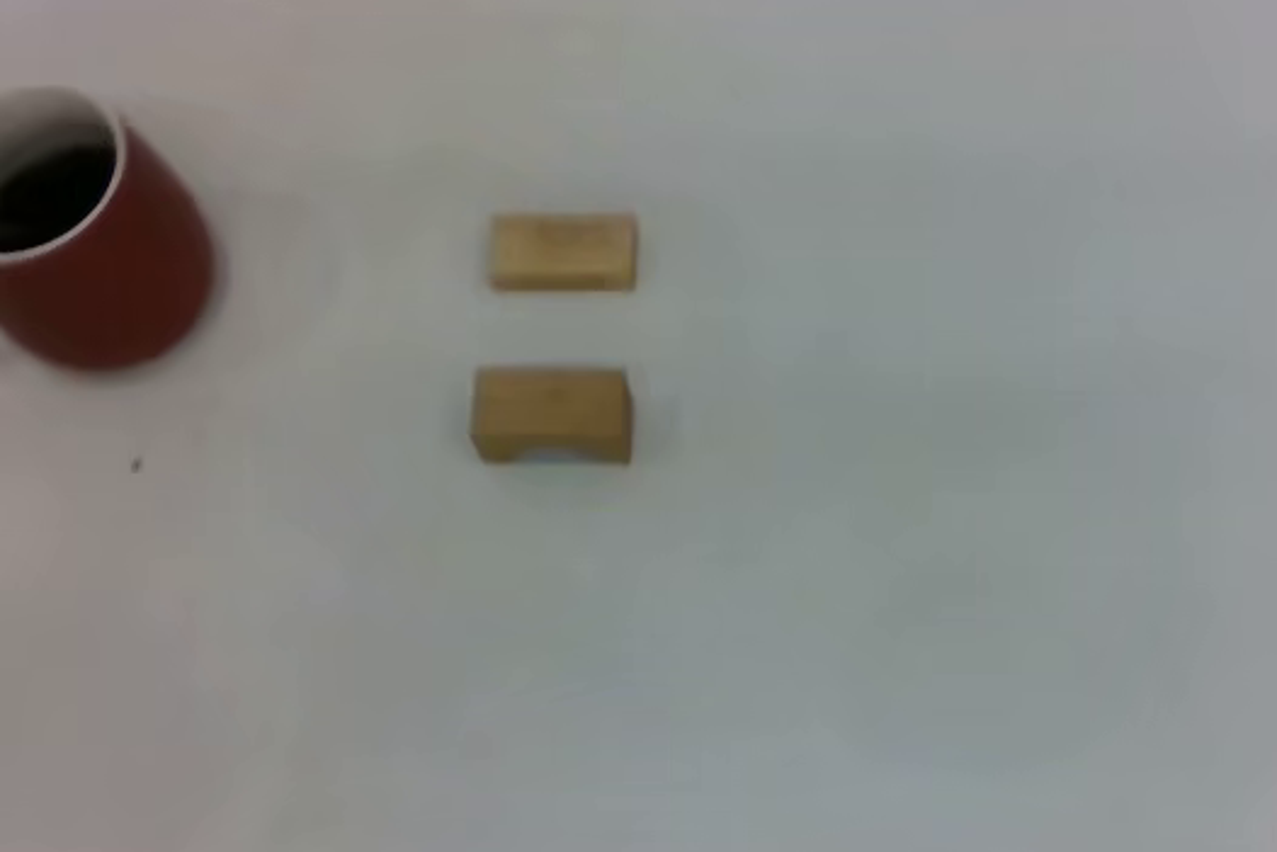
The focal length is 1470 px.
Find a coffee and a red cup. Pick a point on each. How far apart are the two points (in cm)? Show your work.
Coffee: at (57, 188), depth ≈ 61.0 cm
Red cup: at (105, 236), depth ≈ 56.0 cm
Offset in the image plane ≈ 5.2 cm
Depth offset = 61.0 - 56.0 = 5.0 cm
Straight-line distance = √(offset in the image plane² + depth offset²) = √(5.2² + 5.0²) = 7.2 cm
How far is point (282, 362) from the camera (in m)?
0.62
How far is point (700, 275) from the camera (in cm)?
63.7
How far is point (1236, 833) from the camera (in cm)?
55.0
